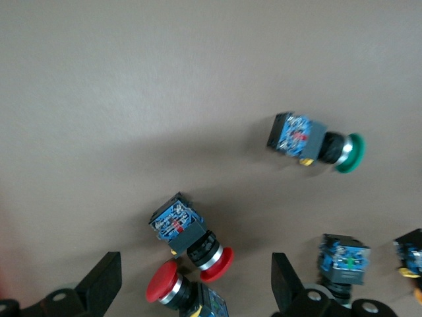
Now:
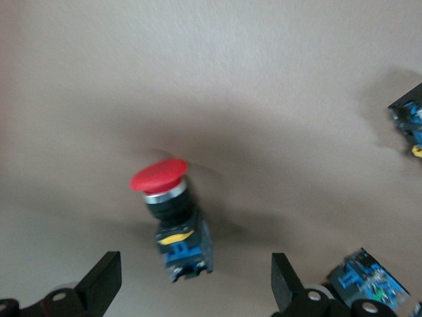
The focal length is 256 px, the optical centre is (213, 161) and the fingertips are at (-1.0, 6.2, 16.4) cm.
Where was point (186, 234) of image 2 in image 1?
[199, 310]
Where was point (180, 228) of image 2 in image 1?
[193, 308]
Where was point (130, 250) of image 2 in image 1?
out of view
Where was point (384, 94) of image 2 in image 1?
[257, 141]
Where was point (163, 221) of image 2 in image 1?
[180, 309]
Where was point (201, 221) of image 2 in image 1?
[206, 292]
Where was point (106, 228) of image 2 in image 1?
out of view
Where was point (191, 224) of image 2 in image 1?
[199, 301]
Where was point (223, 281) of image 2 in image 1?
out of view
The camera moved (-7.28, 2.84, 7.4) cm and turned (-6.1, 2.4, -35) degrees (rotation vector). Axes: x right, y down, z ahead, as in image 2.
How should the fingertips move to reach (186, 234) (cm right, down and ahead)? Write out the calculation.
In image 1: (199, 310)
Lens distortion: small
With the camera's turn undone = (199, 310) rotated by (6.1, -2.4, 35) degrees = (118, 242)
Parallax in x = 118 - 186 = -68 px
Pixels from centre = 118 - 213 = -95 px
Depth = (focal length * move right - pixels from centre * move ahead) / parallax = (256 * (-7.28) - (-95) * 7.4) / (-68) = (-1863.68 - (-703)) / (-68) = -1160.68 / (-68) = 17.1 cm
Right of the camera = (x - centre x) * depth / focal length = (186 - 213) * 17.1 / 256 = -1.8 cm
Down from the camera = (y - centre y) * depth / focal length = (234 - 161) * 17.1 / 256 = 4.9 cm
From the fingertips = (right, down, depth) - fingertips = (-1.8, 4.9, 17.1) - (-1.0, 6.2, 16.4) = (-0.8, -1.3, 0.7) cm
Between the fingers? maybe
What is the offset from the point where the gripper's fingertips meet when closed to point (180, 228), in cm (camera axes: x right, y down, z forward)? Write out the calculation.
In image 1: (193, 308)
Lens distortion: small
With the camera's turn undone = (193, 308) rotated by (6.1, -2.4, 35) degrees = (114, 238)
Parallax in x = 114 - 180 = -66 px
Pixels from centre = 114 - 213 = -99 px
Depth = (focal length * move right - pixels from centre * move ahead) / parallax = (256 * (-7.28) - (-99) * 7.4) / (-66) = (-1863.68 - (-732.6)) / (-66) = -1131.08 / (-66) = 17.1 cm
Right of the camera = (x - centre x) * depth / focal length = (180 - 213) * 17.1 / 256 = -2.2 cm
Down from the camera = (y - centre y) * depth / focal length = (228 - 161) * 17.1 / 256 = 4.5 cm
From the fingertips = (right, down, depth) - fingertips = (-2.2, 4.5, 17.1) - (-1.0, 6.2, 16.4) = (-1.2, -1.7, 0.7) cm
Between the fingers? maybe
